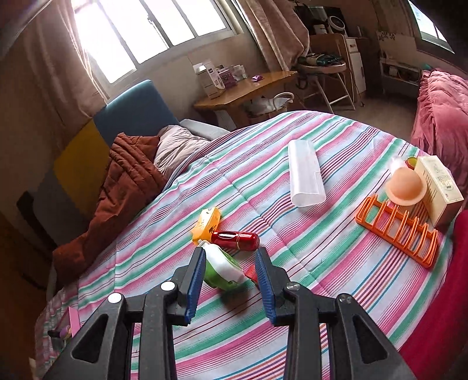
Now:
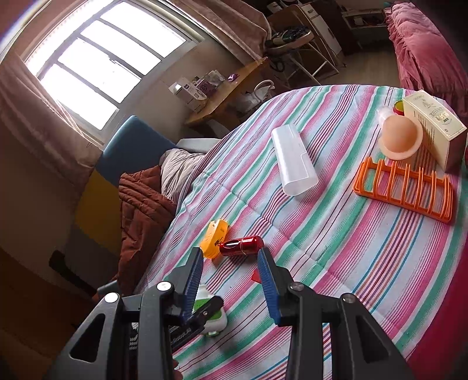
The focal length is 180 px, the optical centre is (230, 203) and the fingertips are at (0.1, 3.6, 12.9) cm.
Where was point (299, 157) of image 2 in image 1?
[312, 173]
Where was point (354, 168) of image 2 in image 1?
[359, 199]
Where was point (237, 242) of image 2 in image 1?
[233, 235]
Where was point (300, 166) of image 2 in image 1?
[312, 181]
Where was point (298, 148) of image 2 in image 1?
[313, 165]
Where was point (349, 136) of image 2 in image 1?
[360, 170]
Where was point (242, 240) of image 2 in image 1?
[239, 234]
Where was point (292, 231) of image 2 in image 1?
[290, 239]
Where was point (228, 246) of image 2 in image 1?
[222, 237]
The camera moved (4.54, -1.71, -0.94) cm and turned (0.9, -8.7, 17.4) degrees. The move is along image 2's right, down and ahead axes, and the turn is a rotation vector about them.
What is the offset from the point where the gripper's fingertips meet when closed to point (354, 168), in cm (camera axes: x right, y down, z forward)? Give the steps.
In image 1: (359, 199)
Lens distortion: too large to triangulate
Depth ~ 19.8 cm
Right of the camera ~ 16.9 cm
Down from the camera ~ -4.9 cm
From the fingertips = (right, down, depth) - fingertips = (16.9, -4.9, 19.8) - (0.1, 3.6, 12.9) = (16.8, -8.5, 6.9) cm
Between the fingers? no
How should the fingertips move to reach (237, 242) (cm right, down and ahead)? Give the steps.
In image 1: (233, 235)
Lens distortion: small
Corrected for the turn = (233, 235) rotated by (-0.9, 8.7, -17.4) degrees = (270, 232)
Parallax in x = 270 - 237 = 33 px
Pixels from centre = 270 - 230 = 40 px
Depth = (focal length * move right - pixels from centre * move ahead) / parallax = (180 * 4.54 - 40 * (-0.94)) / 33 = (817.2 - (-37.6)) / 33 = 854.8 / 33 = 25.9 cm
Right of the camera = (x - centre x) * depth / focal length = (237 - 230) * 25.9 / 180 = 1.0 cm
Down from the camera = (y - centre y) * depth / focal length = (242 - 203) * 25.9 / 180 = 5.6 cm
From the fingertips = (right, down, depth) - fingertips = (1.0, 5.6, 25.9) - (0.1, 3.6, 12.9) = (0.9, 2.0, 13.0) cm
Between the fingers? no
